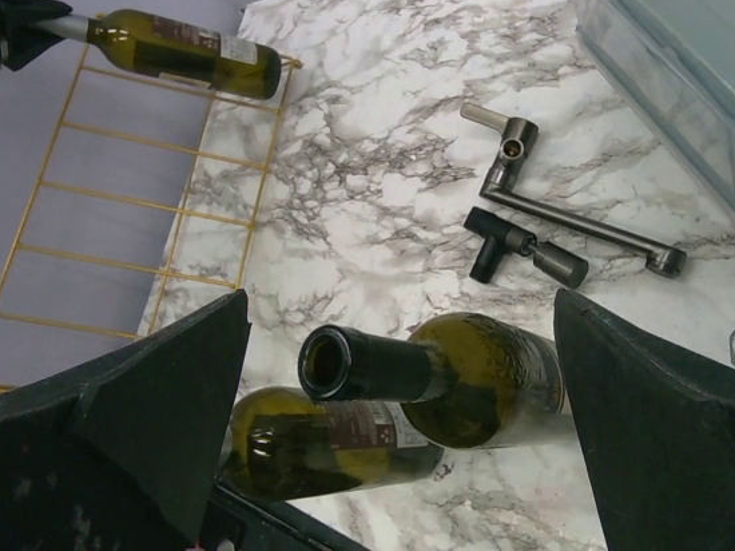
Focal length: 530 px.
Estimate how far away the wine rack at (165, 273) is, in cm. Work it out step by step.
True span ~ 31.7 cm
Opposite edges: (39, 171), (254, 231)
Apparent span = sqrt((254 - 39)**2 + (231 - 171)**2) = 223 px
Depth = focal length * true span / apparent span = 530 * 31.7 / 223 = 75.3 cm
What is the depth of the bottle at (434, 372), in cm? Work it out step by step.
True span ~ 6.4 cm
Opposite edges: (432, 318), (437, 442)
Apparent span = sqrt((437 - 432)**2 + (442 - 318)**2) = 124 px
Depth = focal length * true span / apparent span = 530 * 6.4 / 124 = 27.4 cm
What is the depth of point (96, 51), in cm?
77.6
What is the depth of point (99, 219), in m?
0.79
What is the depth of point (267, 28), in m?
0.87
